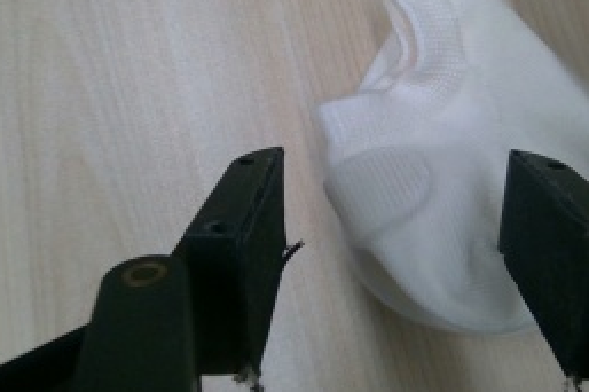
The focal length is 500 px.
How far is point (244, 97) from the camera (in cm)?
14.4
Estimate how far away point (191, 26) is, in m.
0.15
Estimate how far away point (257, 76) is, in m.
0.14
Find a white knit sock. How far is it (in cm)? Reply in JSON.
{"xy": [468, 95], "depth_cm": 11.4}
